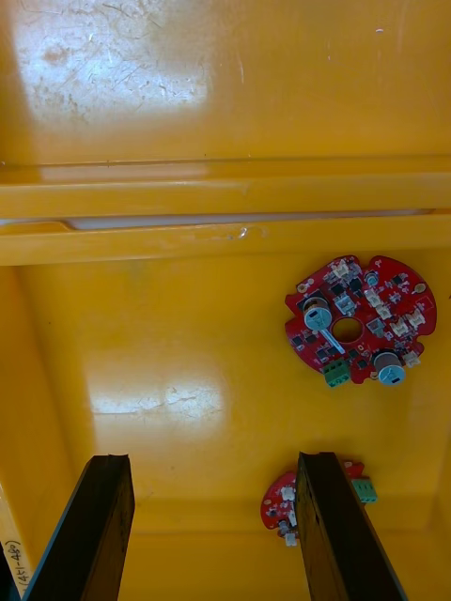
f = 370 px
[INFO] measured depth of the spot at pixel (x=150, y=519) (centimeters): 32.1
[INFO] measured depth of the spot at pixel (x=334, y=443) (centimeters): 28.4
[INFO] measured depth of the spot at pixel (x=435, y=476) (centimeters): 29.3
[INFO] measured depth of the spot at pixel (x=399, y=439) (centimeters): 28.0
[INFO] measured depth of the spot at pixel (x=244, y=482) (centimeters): 30.1
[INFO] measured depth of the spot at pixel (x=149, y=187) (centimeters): 15.7
